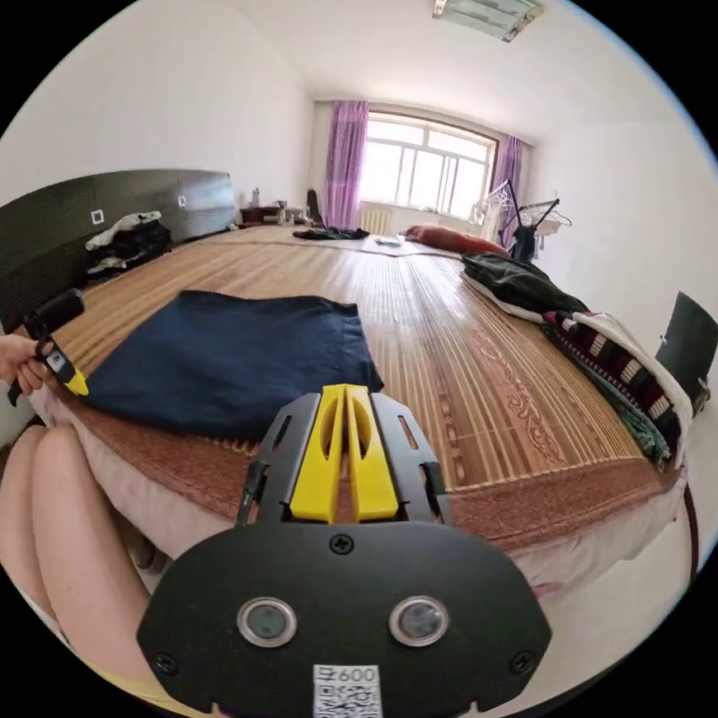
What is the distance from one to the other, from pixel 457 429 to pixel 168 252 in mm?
1463

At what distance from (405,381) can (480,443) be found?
0.435 feet

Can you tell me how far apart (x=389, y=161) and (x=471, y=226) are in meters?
1.86

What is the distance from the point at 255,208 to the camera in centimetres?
204.0

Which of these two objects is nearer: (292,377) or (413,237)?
(292,377)

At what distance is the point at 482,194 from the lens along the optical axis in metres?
3.25

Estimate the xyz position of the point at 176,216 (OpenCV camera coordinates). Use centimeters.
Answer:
(-134.5, -107.2, 120.7)

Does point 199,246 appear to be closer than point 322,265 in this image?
No

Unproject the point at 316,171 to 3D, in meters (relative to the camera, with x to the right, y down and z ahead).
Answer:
(-0.705, -3.340, 3.303)

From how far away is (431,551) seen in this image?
0.04m

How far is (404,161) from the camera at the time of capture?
10.535 feet

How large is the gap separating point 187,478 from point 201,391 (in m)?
0.11

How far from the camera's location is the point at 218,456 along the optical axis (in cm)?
20.1

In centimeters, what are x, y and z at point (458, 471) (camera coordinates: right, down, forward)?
(10.4, 11.5, 21.3)

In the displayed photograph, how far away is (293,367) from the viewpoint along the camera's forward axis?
0.31 metres

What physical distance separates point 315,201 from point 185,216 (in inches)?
115.94

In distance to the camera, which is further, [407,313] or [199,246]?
[199,246]

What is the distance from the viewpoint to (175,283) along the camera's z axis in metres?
0.56

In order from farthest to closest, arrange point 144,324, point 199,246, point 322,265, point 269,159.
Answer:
1. point 269,159
2. point 199,246
3. point 322,265
4. point 144,324

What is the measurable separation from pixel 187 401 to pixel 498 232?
153.40 inches

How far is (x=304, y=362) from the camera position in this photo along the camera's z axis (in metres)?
0.32

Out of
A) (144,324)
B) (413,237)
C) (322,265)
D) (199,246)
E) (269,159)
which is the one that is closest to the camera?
(144,324)

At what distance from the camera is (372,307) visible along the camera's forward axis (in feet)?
1.72
